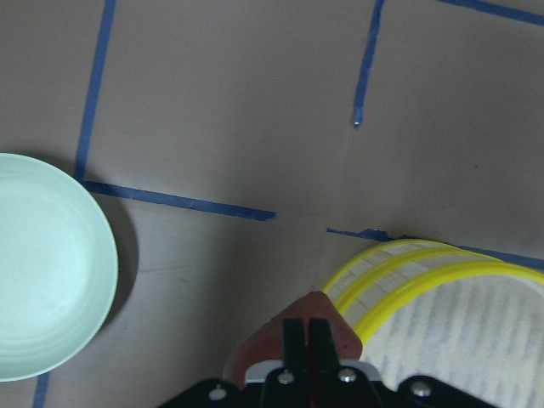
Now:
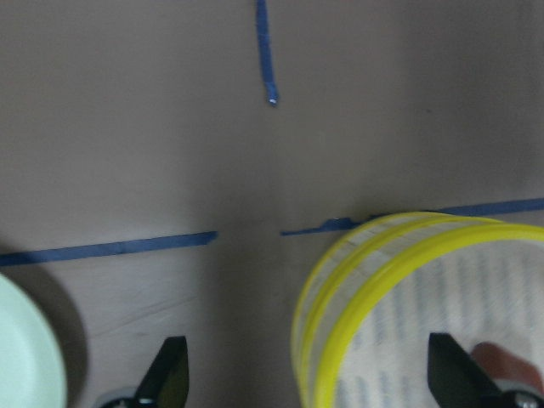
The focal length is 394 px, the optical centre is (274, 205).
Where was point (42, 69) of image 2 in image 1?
out of view
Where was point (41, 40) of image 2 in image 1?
out of view
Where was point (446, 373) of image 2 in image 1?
on the gripper
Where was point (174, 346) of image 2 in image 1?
on the gripper
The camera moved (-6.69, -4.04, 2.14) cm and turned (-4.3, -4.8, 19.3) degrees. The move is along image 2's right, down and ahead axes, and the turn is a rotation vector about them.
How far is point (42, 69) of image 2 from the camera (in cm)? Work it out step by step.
In image 1: out of view, so can't triangulate
Estimated depth: about 33.6 cm
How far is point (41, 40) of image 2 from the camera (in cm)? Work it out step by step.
In image 1: out of view, so can't triangulate
Estimated depth: about 33.3 cm
